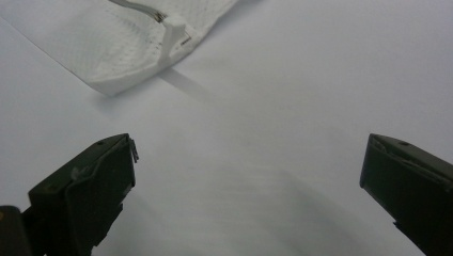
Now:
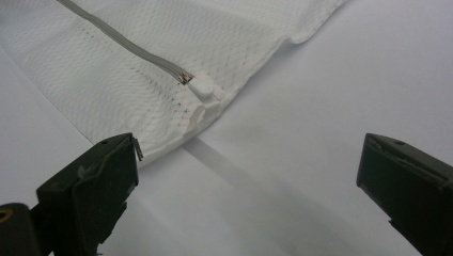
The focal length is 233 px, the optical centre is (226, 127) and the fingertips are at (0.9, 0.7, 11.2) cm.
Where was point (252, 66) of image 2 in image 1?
[221, 8]
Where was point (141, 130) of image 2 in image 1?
[120, 58]
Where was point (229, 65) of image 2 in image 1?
[200, 7]
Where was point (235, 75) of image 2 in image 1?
[206, 15]
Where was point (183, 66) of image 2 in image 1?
[158, 8]
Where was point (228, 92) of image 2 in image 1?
[199, 31]
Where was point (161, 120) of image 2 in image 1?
[139, 51]
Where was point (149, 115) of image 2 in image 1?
[127, 48]
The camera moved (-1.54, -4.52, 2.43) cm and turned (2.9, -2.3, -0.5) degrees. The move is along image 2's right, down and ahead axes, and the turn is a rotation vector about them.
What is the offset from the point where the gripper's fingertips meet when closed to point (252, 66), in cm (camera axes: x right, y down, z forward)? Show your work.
Same point in image 1: (221, 8)
Lens distortion: small
With the camera's turn undone = (221, 8) rotated by (-2.9, 2.3, 0.5) degrees = (231, 23)
Shift in y = 23 - 66 = -43 px
Pixels from centre = 23 - 127 = -104 px
Depth = (focal length * move down - pixels from centre * move ahead) / shift = (233 * (-4.52) - (-104) * 2.43) / (-43) = (-1053.16 - (-252.72)) / (-43) = -800.44 / (-43) = 18.6 cm
Right of the camera = (x - centre x) * depth / focal length = (252 - 226) * 18.6 / 233 = 2.1 cm
Down from the camera = (y - centre y) * depth / focal length = (66 - 127) * 18.6 / 233 = -4.9 cm
Offset = (right, down, depth) - fingertips = (2.1, -4.9, 18.6) - (0.9, 0.7, 11.2) = (1.2, -5.6, 7.4) cm
Would closing now pinch that exact spot? no
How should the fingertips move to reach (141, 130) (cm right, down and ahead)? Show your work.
Same point in image 1: (120, 58)
Lens distortion: small
With the camera's turn undone = (120, 58) rotated by (-2.9, 2.3, 0.5) degrees = (133, 71)
Shift in y = 71 - 130 = -59 px
Pixels from centre = 71 - 127 = -56 px
Depth = (focal length * move down - pixels from centre * move ahead) / shift = (233 * (-4.52) - (-56) * 2.43) / (-59) = (-1053.16 - (-136.08)) / (-59) = -917.08 / (-59) = 15.5 cm
Right of the camera = (x - centre x) * depth / focal length = (141 - 226) * 15.5 / 233 = -5.7 cm
Down from the camera = (y - centre y) * depth / focal length = (130 - 127) * 15.5 / 233 = 0.2 cm
Offset = (right, down, depth) - fingertips = (-5.7, 0.2, 15.5) - (0.9, 0.7, 11.2) = (-6.6, -0.5, 4.3) cm
Would closing now pinch that exact spot? no
